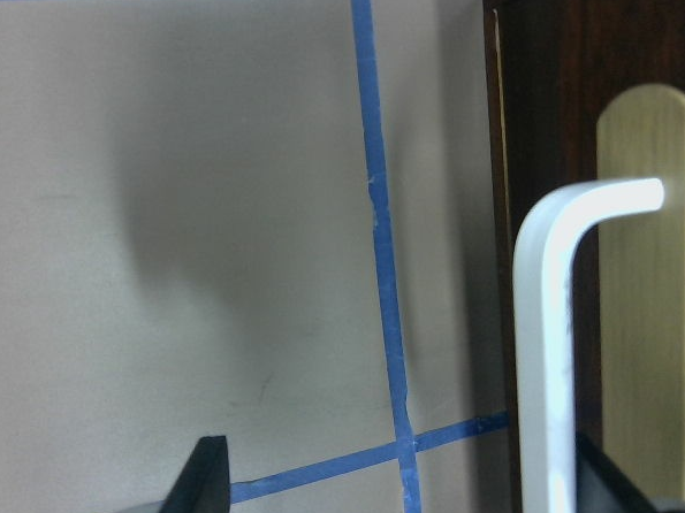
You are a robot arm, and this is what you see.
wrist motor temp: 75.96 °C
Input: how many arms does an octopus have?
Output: An octopus has eight arms.
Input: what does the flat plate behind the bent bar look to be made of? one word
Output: Metal
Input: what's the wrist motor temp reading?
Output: 75.96 °C
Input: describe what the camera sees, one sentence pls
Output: A curved white handle on a brass-coloured plate fixed to something dark brown sits at the right, beside a pale surface marked with blue lines, with dark gripper parts at the bottom edge.
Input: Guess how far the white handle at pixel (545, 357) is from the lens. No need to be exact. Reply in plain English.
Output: Depth: 14 cm.
